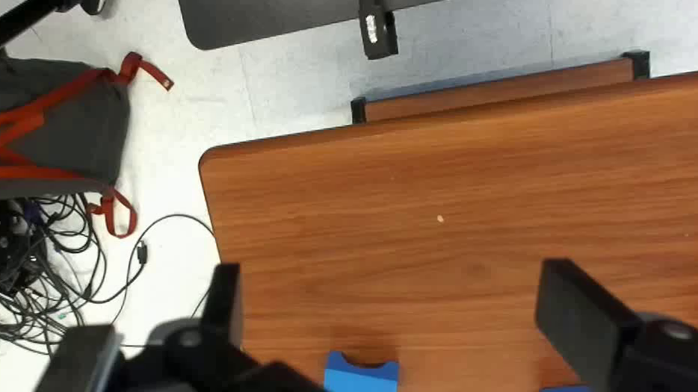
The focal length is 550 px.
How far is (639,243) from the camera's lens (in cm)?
42.1

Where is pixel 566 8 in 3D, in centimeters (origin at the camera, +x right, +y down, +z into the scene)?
(40.9, -35.4, 109.9)

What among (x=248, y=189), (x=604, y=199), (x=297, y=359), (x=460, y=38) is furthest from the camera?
(x=460, y=38)

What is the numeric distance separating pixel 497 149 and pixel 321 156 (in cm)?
13.1

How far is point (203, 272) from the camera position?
4.451 feet

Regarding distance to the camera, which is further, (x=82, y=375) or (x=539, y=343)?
(x=539, y=343)

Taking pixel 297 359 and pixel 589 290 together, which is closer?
pixel 589 290

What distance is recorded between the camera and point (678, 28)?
108.5 centimetres

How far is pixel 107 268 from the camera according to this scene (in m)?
1.40

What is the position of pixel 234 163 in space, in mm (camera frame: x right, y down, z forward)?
(-95, -27, 449)

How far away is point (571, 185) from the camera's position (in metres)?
0.41

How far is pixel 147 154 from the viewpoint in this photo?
4.220 ft

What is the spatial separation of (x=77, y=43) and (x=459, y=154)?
1.13 m

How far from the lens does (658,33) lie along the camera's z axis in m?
1.09

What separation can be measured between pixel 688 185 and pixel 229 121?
0.99m

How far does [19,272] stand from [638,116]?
1.57 m

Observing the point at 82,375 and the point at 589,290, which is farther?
the point at 589,290

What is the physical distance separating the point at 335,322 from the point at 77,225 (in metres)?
1.15

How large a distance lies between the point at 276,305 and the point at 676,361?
0.40 meters

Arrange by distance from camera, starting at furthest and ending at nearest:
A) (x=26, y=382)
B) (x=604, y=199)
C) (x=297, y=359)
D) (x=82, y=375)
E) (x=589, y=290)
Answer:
1. (x=26, y=382)
2. (x=297, y=359)
3. (x=604, y=199)
4. (x=589, y=290)
5. (x=82, y=375)

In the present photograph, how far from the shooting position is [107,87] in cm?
118.0

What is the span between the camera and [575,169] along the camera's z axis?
1.351 feet

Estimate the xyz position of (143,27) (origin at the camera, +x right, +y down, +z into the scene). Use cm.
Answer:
(-45.8, -37.6, 120.5)
